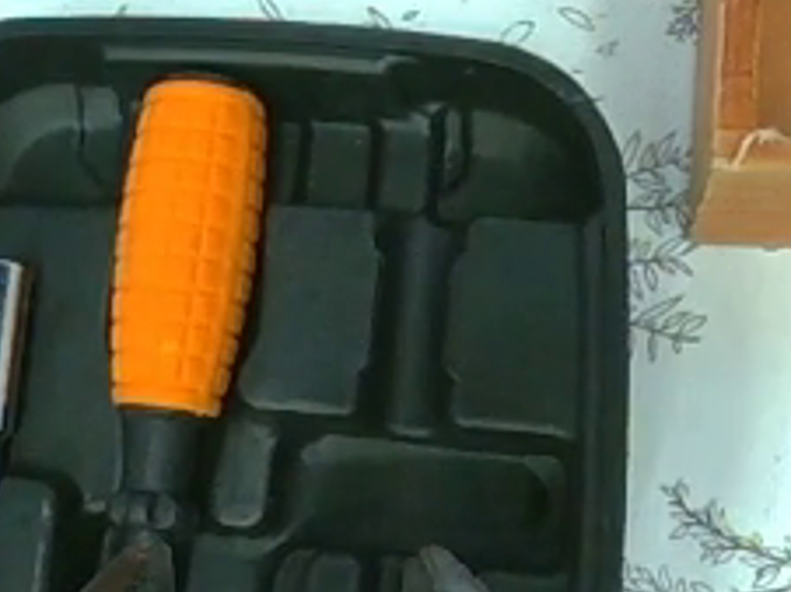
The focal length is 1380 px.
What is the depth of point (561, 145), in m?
0.250
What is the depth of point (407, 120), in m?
0.261
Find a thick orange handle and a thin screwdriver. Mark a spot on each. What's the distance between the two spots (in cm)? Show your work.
Thick orange handle: pixel (194, 187), depth ~ 25.2 cm
Thin screwdriver: pixel (1, 334), depth ~ 26.2 cm
Gap in the image plane ~ 4.6 cm
Depth gap = 26.2 - 25.2 = 1.0 cm
Straight-line distance = sqrt(gap in the image plane**2 + depth gap**2) = sqrt(4.6**2 + 1.0**2) = 4.7 cm
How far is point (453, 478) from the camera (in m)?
0.253
